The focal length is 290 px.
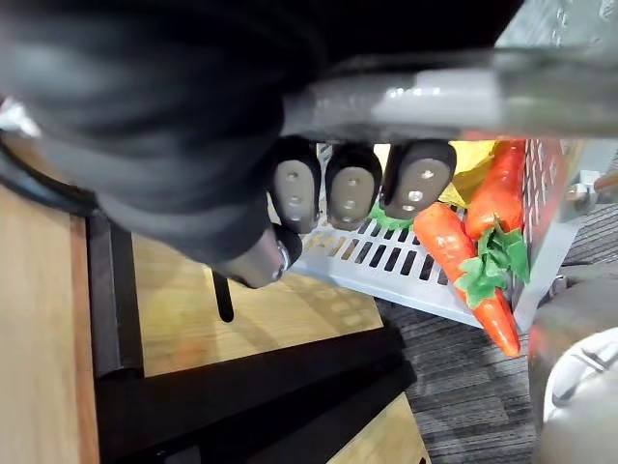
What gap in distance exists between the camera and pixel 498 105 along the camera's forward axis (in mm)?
63

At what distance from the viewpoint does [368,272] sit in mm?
276

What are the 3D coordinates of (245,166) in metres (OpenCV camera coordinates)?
(-0.013, -0.018, 0.068)

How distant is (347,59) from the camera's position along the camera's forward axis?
6.7 cm

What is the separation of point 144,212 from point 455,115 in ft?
0.249

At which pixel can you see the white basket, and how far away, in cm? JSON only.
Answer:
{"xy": [387, 267], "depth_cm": 27.3}

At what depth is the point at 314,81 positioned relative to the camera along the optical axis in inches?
2.71

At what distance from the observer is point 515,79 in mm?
59

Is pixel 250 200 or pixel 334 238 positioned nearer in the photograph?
pixel 250 200

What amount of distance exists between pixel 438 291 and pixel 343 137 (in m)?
0.209

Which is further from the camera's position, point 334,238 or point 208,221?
point 334,238

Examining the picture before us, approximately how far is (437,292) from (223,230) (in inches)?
8.67

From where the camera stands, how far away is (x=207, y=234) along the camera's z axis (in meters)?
0.076

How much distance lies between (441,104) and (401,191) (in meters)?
0.032

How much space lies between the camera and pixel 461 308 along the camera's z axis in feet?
0.760

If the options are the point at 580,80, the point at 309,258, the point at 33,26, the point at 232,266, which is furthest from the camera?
the point at 309,258

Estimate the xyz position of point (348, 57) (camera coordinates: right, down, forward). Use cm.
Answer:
(1.1, -4.3, 6.7)

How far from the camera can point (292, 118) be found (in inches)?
2.87
